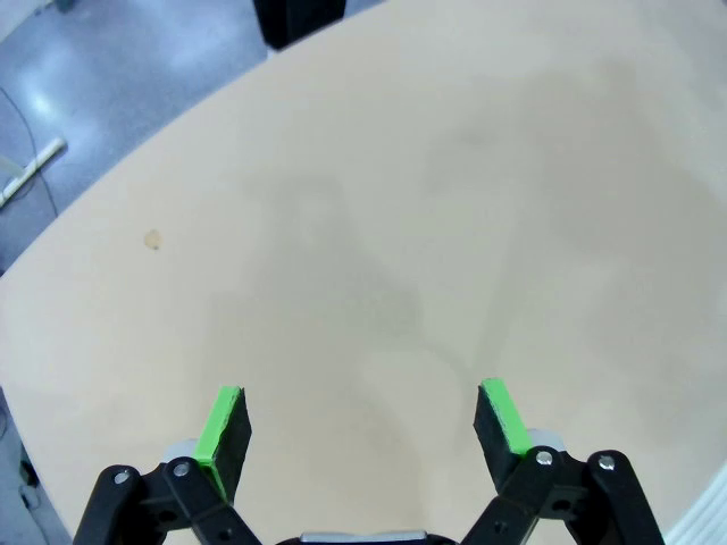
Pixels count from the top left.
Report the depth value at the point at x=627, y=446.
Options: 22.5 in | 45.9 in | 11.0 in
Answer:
11.0 in
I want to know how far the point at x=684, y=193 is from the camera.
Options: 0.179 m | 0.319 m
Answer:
0.319 m
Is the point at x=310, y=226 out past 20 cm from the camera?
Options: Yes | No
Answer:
Yes
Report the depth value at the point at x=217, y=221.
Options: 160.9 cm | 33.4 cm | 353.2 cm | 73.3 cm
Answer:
33.4 cm
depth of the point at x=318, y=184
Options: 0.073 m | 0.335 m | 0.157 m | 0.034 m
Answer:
0.335 m
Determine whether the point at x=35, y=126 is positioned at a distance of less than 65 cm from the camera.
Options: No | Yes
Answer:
No
